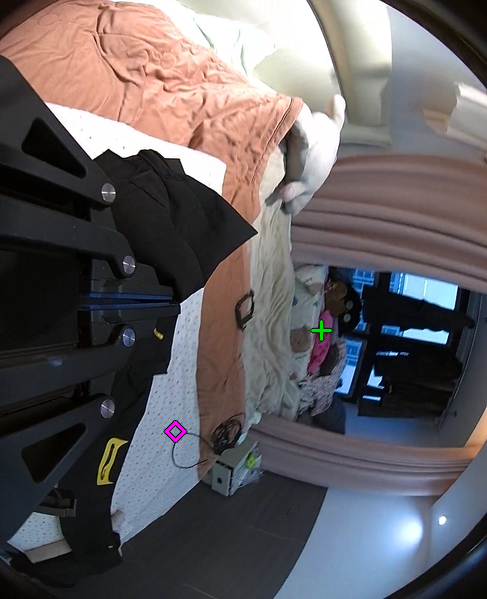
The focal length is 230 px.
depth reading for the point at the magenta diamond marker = 0.635 m.
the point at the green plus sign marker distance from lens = 1.471 m.
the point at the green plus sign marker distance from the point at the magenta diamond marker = 1.166 m.
